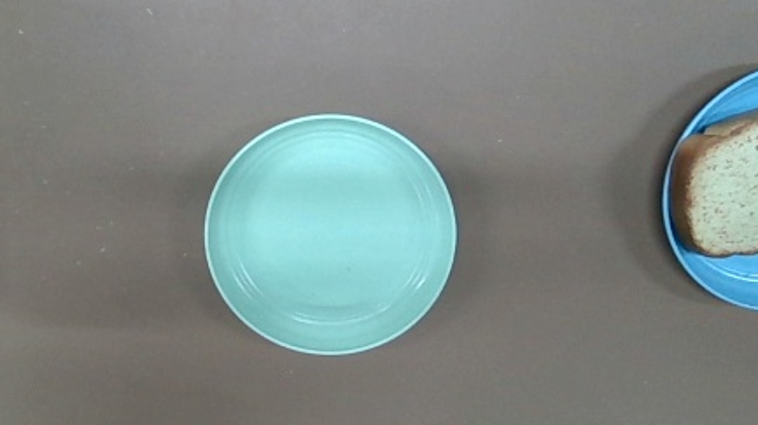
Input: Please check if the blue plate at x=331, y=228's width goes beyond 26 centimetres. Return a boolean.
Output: false
